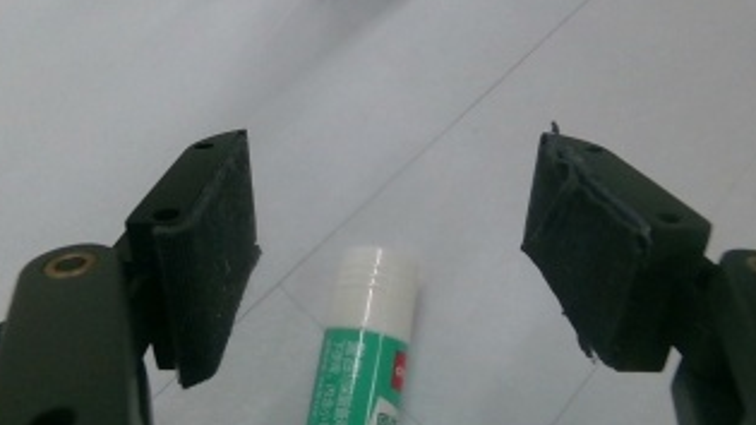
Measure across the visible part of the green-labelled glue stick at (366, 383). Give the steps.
True span ≈ 2.4 cm
Edge pixels: (317, 374), (402, 390)
Apparent span = √((402 − 317)² + (390 − 374)²) = 86 px
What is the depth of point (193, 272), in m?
0.08
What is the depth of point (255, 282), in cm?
17.6
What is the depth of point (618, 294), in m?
0.08
